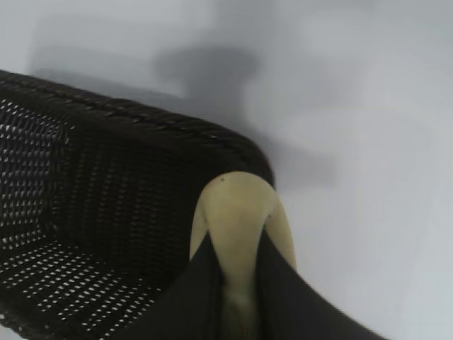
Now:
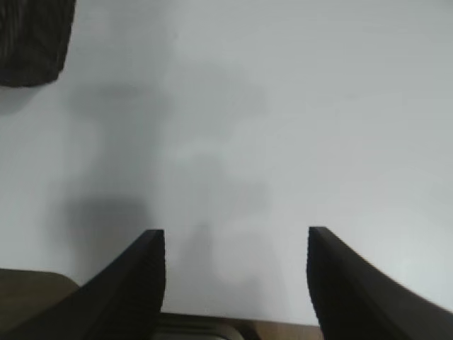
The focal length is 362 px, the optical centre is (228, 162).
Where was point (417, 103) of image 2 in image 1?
out of view
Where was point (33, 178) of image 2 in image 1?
out of view
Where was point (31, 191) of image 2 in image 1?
out of view
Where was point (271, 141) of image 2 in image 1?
out of view
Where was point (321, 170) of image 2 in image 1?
out of view
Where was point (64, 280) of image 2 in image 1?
out of view
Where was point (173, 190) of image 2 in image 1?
out of view
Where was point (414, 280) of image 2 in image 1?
out of view
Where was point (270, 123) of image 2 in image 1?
out of view
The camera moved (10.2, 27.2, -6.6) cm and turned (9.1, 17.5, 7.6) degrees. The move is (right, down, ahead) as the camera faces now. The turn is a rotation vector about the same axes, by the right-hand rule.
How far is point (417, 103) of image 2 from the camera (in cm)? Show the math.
In image 1: out of view, so can't triangulate
Depth ≈ 29.4 cm
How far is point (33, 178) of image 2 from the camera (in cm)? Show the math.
In image 1: out of view, so can't triangulate
Depth ≈ 30.9 cm
